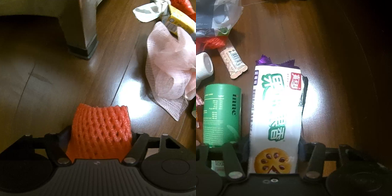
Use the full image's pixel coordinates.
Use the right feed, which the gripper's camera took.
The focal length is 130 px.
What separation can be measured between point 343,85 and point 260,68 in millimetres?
133

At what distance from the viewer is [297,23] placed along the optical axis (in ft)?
0.687

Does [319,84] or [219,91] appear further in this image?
[319,84]

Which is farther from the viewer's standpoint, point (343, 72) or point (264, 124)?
point (343, 72)

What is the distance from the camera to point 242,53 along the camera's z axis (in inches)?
7.25

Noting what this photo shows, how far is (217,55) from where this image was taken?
0.170 m

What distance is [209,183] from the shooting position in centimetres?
3.9

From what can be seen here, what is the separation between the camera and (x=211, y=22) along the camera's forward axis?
0.126 meters

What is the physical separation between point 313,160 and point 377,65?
0.743 ft

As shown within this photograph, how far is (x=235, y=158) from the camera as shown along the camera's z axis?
6.7cm

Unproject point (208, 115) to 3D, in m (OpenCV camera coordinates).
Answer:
(-0.090, 0.018, 0.118)

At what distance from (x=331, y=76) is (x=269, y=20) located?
145 mm

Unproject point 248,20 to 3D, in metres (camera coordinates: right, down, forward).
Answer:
(-0.077, -0.143, 0.199)

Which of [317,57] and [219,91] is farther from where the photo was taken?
[317,57]

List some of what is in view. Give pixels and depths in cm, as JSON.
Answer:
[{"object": "green tube", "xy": [221, 113], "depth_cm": 12.1}, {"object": "thin sachet", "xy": [232, 62], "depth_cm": 16.7}, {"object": "crumpled white bag", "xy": [200, 13], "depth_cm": 10.9}, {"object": "white biscuit packet", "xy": [276, 113], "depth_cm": 11.2}]

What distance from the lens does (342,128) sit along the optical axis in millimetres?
181

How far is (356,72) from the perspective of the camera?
0.202 metres

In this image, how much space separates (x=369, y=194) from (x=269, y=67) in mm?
120
